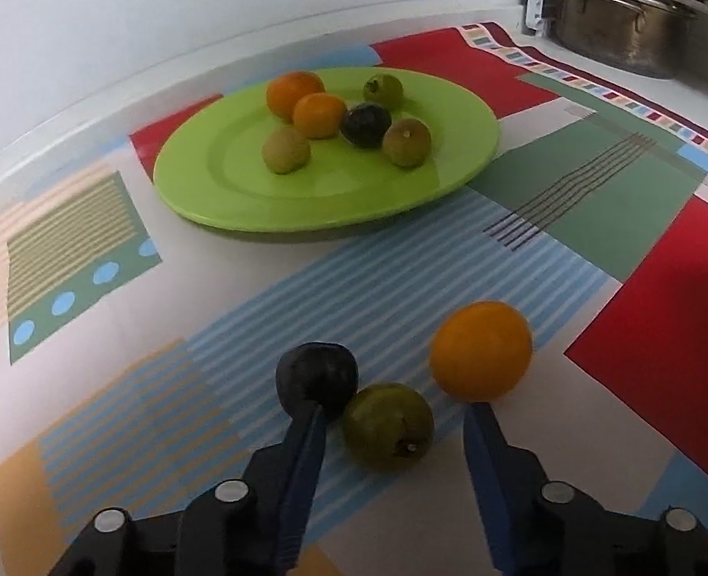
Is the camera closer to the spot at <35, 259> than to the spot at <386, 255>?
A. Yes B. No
B.

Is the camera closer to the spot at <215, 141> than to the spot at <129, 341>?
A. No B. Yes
A.

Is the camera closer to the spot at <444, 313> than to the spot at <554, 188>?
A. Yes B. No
A.

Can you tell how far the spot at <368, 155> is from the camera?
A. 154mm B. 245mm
B.

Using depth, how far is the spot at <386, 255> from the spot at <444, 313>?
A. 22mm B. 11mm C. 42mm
C.

